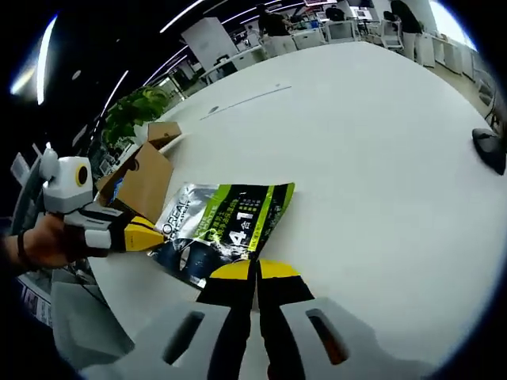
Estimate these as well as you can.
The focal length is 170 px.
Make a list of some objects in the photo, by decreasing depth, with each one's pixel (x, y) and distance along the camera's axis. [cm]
- white office desk: [235, 59]; 234.6 cm
- green potted plant: [146, 104]; 54.7 cm
- brown cardboard box: [146, 174]; 25.5 cm

